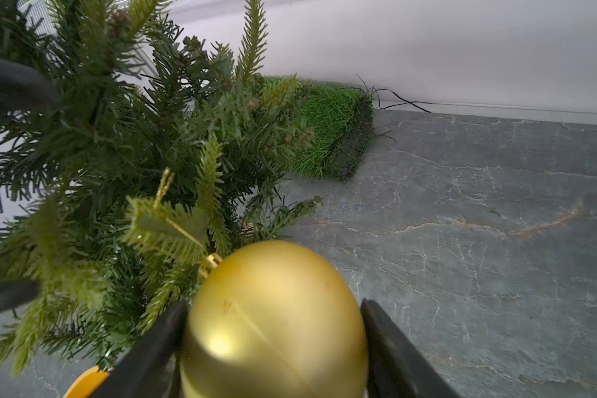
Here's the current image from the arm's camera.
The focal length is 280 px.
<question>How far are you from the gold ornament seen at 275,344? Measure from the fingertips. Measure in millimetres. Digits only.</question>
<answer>29</answer>
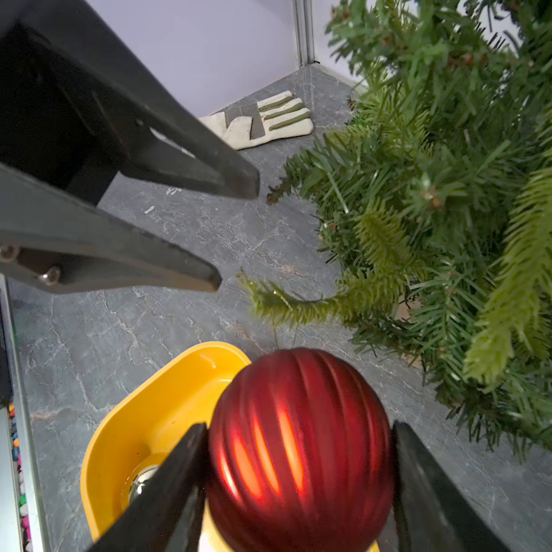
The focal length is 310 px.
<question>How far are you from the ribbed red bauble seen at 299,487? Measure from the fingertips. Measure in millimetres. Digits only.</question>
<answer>26</answer>
